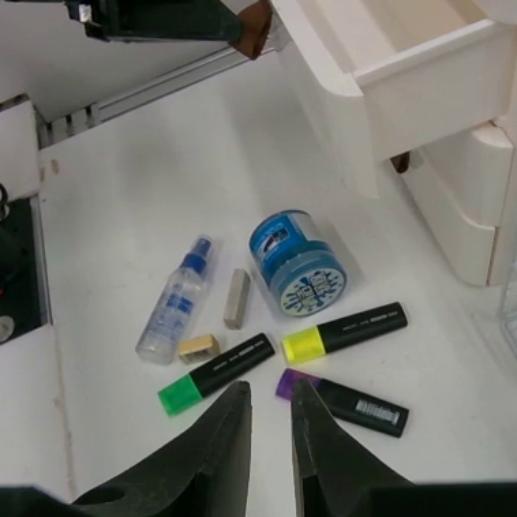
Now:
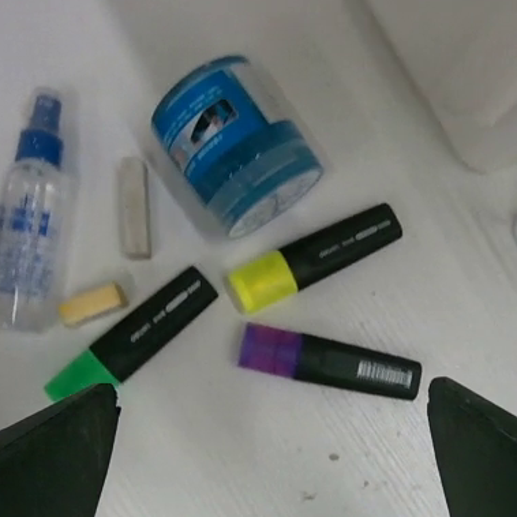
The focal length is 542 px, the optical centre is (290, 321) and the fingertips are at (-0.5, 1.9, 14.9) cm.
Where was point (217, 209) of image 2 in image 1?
[273, 290]
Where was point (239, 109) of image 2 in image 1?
[290, 233]
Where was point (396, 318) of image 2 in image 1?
[398, 379]
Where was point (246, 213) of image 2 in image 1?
[286, 289]
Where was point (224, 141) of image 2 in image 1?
[279, 249]
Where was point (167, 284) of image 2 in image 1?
[244, 342]
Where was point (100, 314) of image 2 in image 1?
[199, 352]
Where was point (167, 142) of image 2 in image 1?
[254, 255]
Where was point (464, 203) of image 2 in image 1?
[462, 307]
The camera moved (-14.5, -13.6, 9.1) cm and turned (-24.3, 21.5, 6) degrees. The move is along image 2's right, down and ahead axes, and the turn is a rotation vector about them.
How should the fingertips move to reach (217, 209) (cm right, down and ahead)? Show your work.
Same point in image 1: (273, 290)
Lens distortion: small
Without the rotation = (273, 290) rotated by (24.3, -21.5, -6) degrees = (18, 34)
Shift in x = 18 - 217 = -199 px
Pixels from centre = 18 - 290 = -272 px
Depth = (focal length · move right - pixels from centre · move ahead) / shift = (542 · (-14.5) - (-272) · 9.1) / (-199) = (-7859 - (-2475.2)) / (-199) = -5383.8 / (-199) = 27.1 cm
Right of the camera = (x - centre x) · depth / focal length = (217 - 290) · 27.1 / 542 = -3.7 cm
Down from the camera = (y - centre y) · depth / focal length = (209 - 321) · 27.1 / 542 = -5.6 cm
From the fingertips = (right, down, depth) - fingertips = (-3.7, -5.6, 27.1) - (-0.5, 1.9, 14.9) = (-3.2, -7.5, 12.2) cm
Between the fingers? no
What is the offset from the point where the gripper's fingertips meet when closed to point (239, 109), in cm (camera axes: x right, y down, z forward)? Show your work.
Same point in image 1: (290, 233)
Lens distortion: small
Without the rotation = (290, 233) rotated by (24.3, -21.5, -6) degrees = (25, -49)
Shift in x = 25 - 239 = -214 px
Pixels from centre = 25 - 290 = -265 px
Depth = (focal length · move right - pixels from centre · move ahead) / shift = (542 · (-14.5) - (-265) · 9.1) / (-214) = (-7859 - (-2411.5)) / (-214) = -5447.5 / (-214) = 25.5 cm
Right of the camera = (x - centre x) · depth / focal length = (239 - 290) · 25.5 / 542 = -2.4 cm
Down from the camera = (y - centre y) · depth / focal length = (109 - 321) · 25.5 / 542 = -10.0 cm
From the fingertips = (right, down, depth) - fingertips = (-2.4, -10.0, 25.5) - (-0.5, 1.9, 14.9) = (-1.9, -11.9, 10.6) cm
Between the fingers? no
